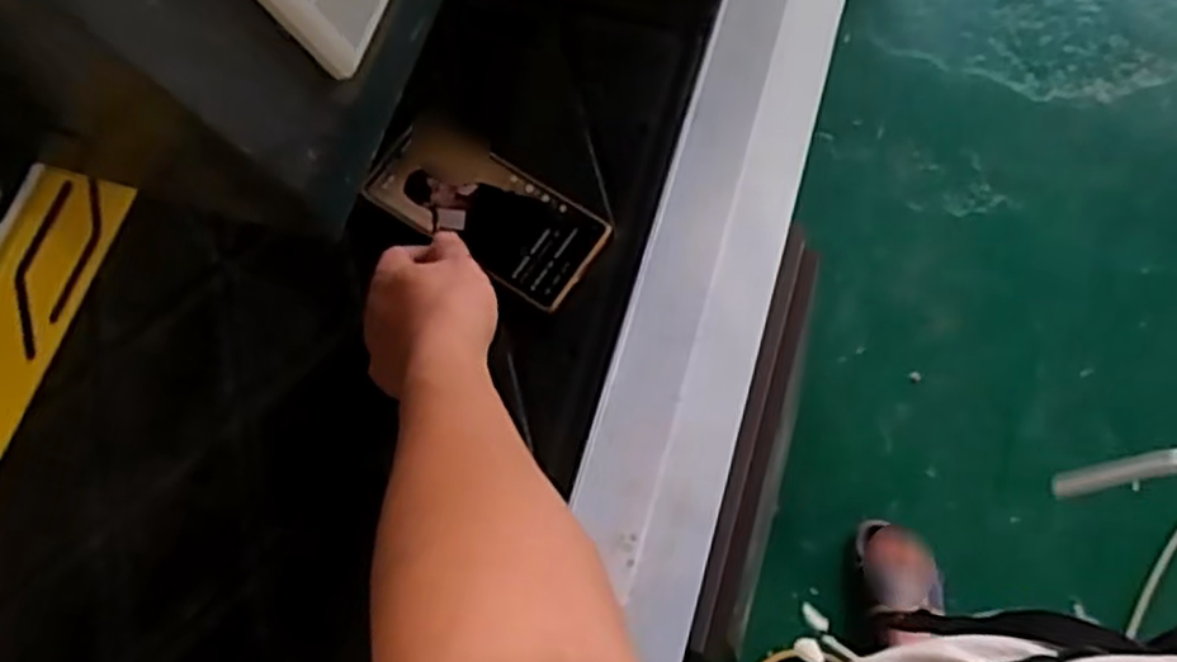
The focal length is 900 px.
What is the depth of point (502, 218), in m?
0.61
